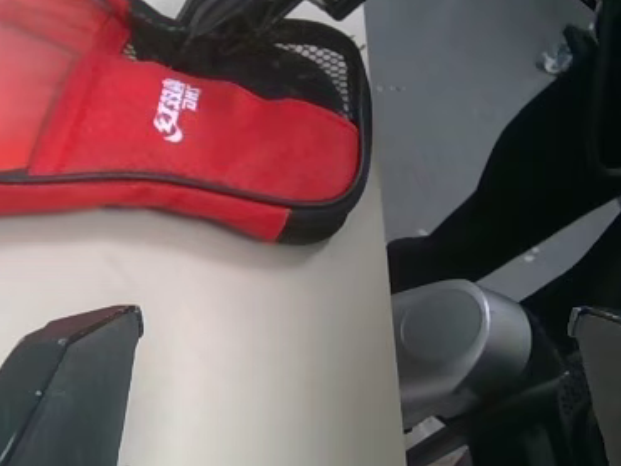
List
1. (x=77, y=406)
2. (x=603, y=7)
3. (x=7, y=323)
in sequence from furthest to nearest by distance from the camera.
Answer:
(x=603, y=7), (x=7, y=323), (x=77, y=406)

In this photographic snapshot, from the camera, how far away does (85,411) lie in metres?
0.075

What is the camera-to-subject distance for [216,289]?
234 millimetres

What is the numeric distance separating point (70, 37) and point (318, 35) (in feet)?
0.364

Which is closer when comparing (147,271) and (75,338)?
(75,338)

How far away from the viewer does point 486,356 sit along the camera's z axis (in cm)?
28.6

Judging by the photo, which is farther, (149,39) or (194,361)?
(149,39)

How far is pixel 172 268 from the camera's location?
23.3 centimetres

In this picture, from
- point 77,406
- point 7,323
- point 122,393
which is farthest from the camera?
point 7,323

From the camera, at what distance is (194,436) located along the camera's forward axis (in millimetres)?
197

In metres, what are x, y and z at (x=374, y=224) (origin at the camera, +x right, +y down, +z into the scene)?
(0.028, -0.003, 0.291)

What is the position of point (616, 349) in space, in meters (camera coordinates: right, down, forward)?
(0.042, 0.016, 0.091)

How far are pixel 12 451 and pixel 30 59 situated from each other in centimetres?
22.9

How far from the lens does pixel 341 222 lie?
26.7cm

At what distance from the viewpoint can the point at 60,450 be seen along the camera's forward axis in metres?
0.068

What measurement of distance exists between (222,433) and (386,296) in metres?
0.096

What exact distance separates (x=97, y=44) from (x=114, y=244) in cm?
9.4

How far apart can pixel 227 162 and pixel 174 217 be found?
29mm

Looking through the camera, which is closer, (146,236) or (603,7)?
(146,236)

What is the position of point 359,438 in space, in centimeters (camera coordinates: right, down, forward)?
(1.7, 7.0, 21.9)

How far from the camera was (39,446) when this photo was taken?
6.3 cm

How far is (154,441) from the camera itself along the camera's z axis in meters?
0.191
